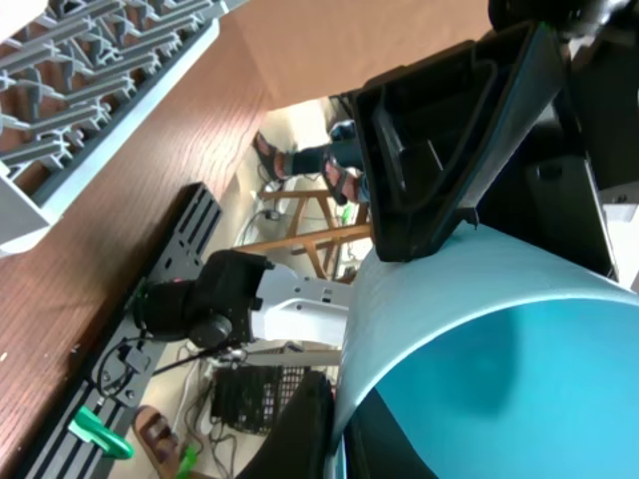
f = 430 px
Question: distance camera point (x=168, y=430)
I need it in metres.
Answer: 1.575 metres

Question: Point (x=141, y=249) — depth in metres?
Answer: 0.520 metres

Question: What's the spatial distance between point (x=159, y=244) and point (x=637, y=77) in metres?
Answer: 0.506 metres

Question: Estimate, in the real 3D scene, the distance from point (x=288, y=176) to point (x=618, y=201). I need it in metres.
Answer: 2.555 metres

